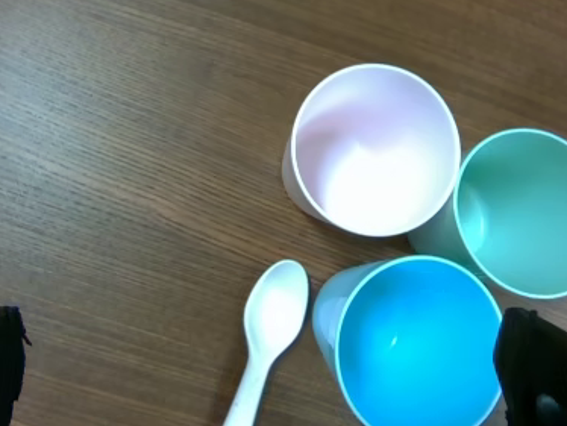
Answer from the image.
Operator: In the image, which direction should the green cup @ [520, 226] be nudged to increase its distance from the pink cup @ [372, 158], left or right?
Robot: right
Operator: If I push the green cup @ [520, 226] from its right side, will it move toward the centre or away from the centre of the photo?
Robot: toward the centre
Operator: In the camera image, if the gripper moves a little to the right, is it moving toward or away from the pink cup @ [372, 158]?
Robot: toward
